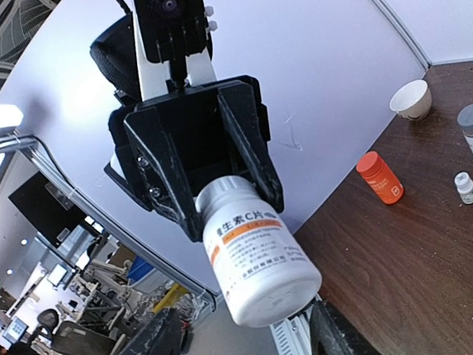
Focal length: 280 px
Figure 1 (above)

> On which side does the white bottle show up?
right
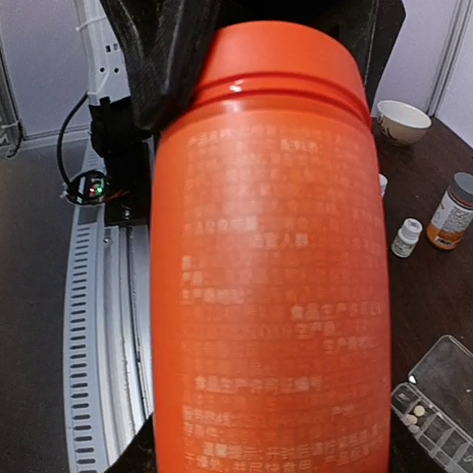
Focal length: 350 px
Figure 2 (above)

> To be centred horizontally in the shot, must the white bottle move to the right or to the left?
left
